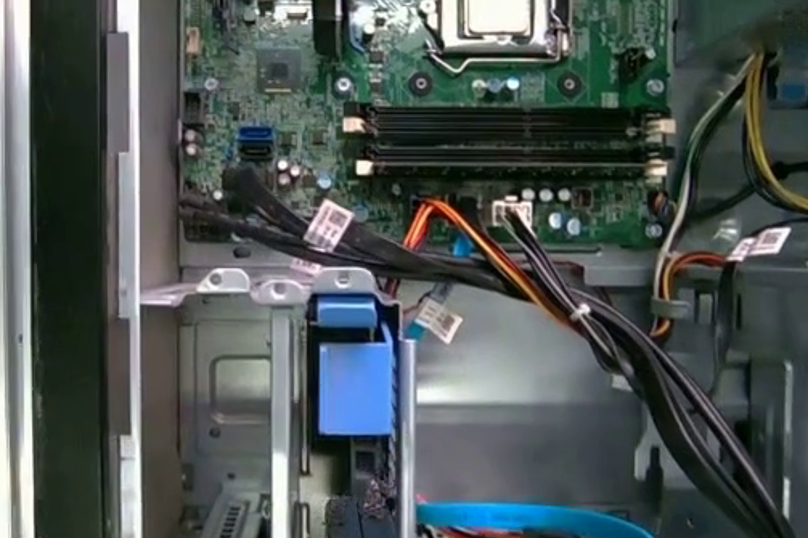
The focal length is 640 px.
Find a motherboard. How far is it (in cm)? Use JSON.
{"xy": [400, 44], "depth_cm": 31.8}
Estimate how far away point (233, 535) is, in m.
0.283
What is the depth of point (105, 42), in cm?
16.6
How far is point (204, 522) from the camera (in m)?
0.324
